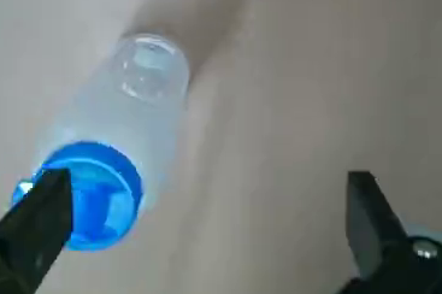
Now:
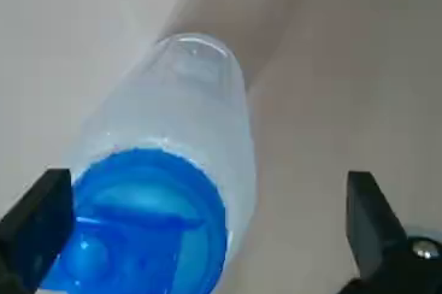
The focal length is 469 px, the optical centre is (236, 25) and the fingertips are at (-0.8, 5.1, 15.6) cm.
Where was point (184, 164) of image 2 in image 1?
[115, 154]
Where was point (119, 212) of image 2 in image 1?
[86, 186]
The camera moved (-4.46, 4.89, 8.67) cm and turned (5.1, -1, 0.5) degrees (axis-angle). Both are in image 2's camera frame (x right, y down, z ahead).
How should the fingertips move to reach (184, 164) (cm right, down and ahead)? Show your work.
In image 1: (115, 154)
Lens distortion: small
Without the rotation = (115, 154) rotated by (-5.1, 1, -0.5) degrees = (122, 201)
Parallax in x = 122 - 184 = -62 px
Pixels from centre = 122 - 236 = -114 px
Depth = (focal length × move right - pixels from centre × move ahead) / parallax = (469 × (-4.46) - (-114) × 8.67) / (-62) = (-2091.74 - (-988.38)) / (-62) = -1103.36 / (-62) = 17.8 cm
Right of the camera = (x - centre x) × depth / focal length = (184 - 236) × 17.8 / 469 = -2.0 cm
Down from the camera = (y - centre y) × depth / focal length = (164 - 25) × 17.8 / 469 = 5.3 cm
From the fingertips = (right, down, depth) - fingertips = (-2.0, 5.3, 17.8) - (-0.8, 5.1, 15.6) = (-1.2, 0.2, 2.2) cm
Between the fingers? no
